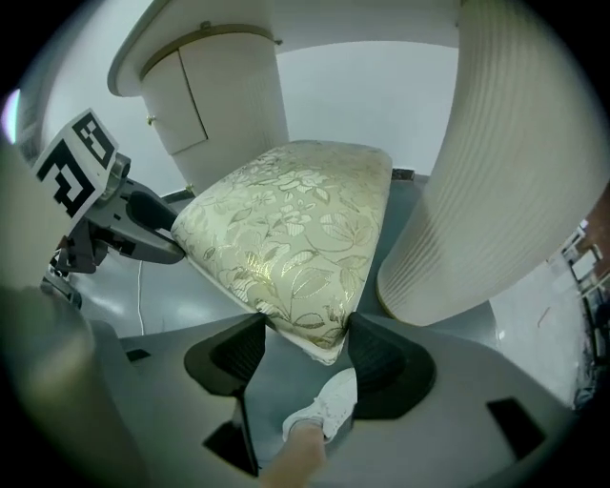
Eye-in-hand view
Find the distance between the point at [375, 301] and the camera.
roughly 0.457 metres
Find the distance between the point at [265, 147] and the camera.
roughly 0.336 metres
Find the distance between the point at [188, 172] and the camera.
roughly 0.309 metres
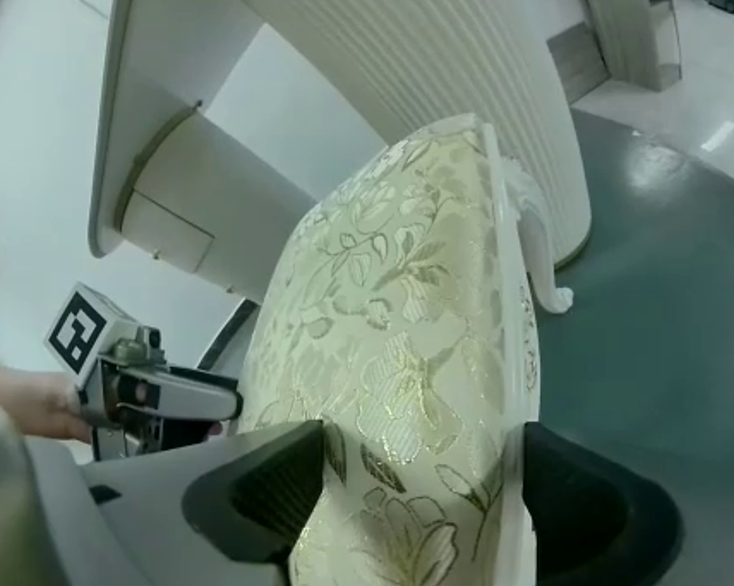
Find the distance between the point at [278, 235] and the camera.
roughly 0.700 metres
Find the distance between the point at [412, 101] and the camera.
roughly 0.255 metres
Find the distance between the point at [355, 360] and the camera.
roughly 0.103 metres
